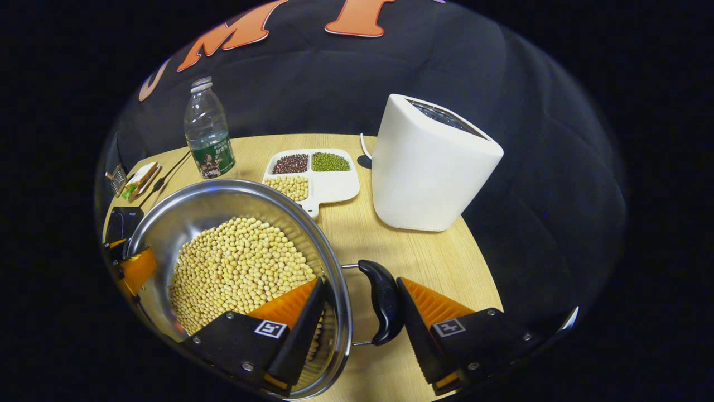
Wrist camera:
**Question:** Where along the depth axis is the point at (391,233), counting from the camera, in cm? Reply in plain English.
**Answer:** Roughly 20.2 cm.

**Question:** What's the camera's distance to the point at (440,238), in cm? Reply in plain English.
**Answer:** Estimated at 20.4 cm.

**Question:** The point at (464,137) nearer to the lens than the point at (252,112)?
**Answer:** Yes.

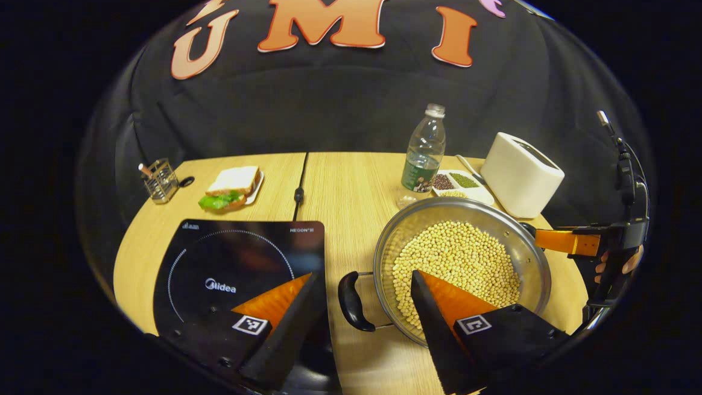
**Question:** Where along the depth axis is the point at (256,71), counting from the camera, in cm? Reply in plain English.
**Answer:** Roughly 38.2 cm.

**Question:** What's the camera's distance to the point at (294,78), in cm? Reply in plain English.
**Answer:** Estimated at 41.8 cm.

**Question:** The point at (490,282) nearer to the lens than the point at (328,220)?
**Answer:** Yes.

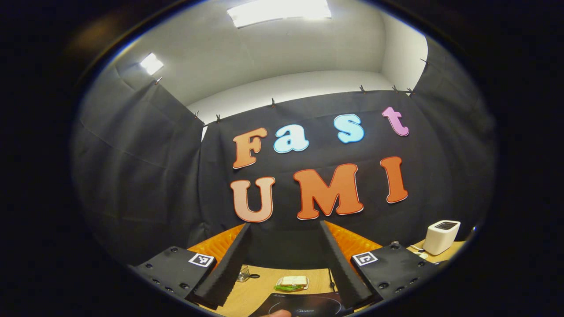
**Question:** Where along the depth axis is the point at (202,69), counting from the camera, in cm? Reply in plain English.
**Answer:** Roughly 182.9 cm.

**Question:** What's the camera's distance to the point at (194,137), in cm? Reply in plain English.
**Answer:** Estimated at 111.2 cm.

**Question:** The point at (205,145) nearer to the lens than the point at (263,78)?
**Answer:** Yes.

